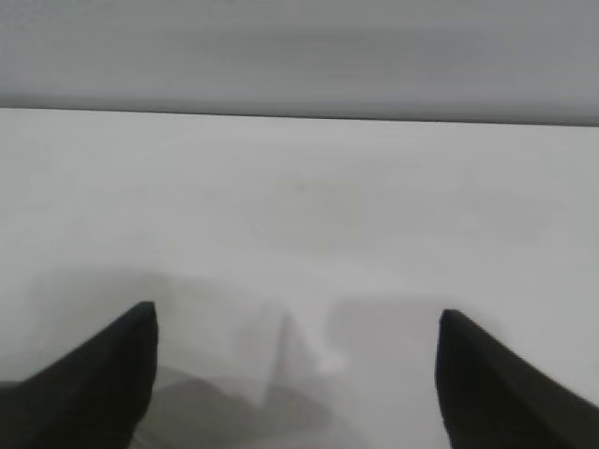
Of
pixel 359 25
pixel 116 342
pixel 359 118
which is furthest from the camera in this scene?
pixel 359 118

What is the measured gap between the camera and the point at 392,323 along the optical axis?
287 mm

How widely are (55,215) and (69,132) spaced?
90 mm

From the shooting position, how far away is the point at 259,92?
0.398 meters

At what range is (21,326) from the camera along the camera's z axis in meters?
0.354

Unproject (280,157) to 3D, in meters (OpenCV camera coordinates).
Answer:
(-0.014, -0.052, 0.368)

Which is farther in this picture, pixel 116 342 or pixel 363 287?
pixel 363 287

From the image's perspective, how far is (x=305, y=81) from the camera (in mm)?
376

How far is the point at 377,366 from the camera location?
0.280 m

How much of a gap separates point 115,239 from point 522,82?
0.308 m

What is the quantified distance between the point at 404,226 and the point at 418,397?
0.339ft

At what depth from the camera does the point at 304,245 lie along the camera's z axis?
0.322m

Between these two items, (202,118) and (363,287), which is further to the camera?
(202,118)

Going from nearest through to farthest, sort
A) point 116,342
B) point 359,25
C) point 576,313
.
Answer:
1. point 116,342
2. point 576,313
3. point 359,25

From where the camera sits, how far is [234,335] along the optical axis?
0.308 metres

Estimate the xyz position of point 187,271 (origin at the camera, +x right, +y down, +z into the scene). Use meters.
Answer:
(-0.078, 0.032, 0.335)

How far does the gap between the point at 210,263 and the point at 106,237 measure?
0.300 feet

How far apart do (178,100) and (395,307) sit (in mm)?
268

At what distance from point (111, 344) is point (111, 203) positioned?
11.96 inches

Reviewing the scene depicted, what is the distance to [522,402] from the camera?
0.265 feet

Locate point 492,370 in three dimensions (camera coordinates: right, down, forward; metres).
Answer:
(0.036, 0.027, 0.091)

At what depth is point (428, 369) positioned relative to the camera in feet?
0.379

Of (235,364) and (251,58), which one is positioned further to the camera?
(251,58)
